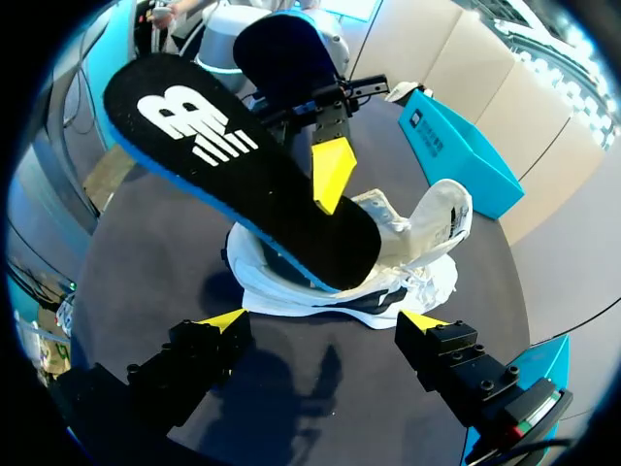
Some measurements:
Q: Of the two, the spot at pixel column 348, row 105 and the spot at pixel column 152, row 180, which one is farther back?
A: The spot at pixel column 152, row 180.
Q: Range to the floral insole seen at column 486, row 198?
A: No floral insole in view.
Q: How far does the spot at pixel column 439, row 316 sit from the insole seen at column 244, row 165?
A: 0.314 m.
